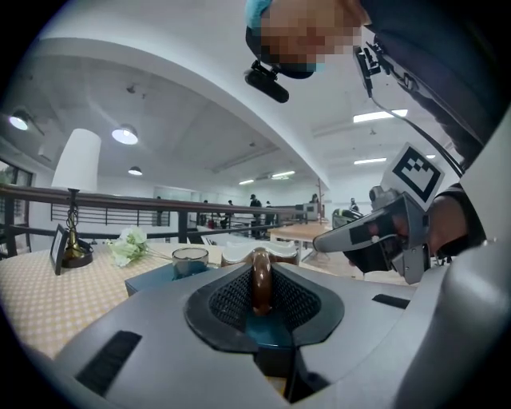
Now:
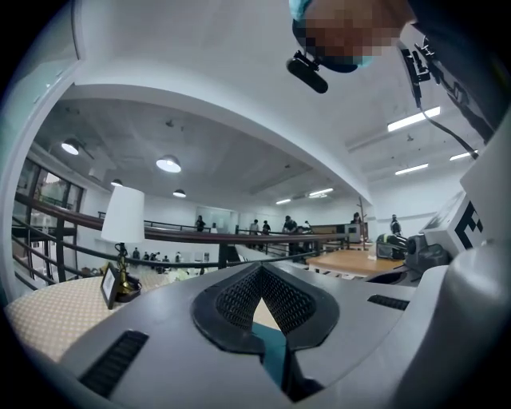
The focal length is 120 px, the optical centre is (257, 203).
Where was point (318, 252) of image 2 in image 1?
[278, 225]
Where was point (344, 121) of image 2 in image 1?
[313, 108]
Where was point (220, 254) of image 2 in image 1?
[180, 224]
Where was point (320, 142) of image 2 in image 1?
[287, 123]
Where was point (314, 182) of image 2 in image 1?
[278, 164]
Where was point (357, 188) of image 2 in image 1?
[317, 171]
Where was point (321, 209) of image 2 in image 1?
[282, 191]
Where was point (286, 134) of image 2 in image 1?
[254, 109]
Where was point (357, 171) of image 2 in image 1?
[319, 157]
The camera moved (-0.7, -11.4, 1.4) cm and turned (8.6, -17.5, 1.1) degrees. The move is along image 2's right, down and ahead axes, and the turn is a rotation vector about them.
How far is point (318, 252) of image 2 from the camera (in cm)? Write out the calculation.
Same point in image 1: (278, 225)
Lens distortion: too large to triangulate
Depth ≈ 146.7 cm
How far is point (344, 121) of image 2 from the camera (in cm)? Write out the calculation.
Same point in image 1: (313, 108)
Lens distortion: too large to triangulate
Depth ≈ 230.1 cm
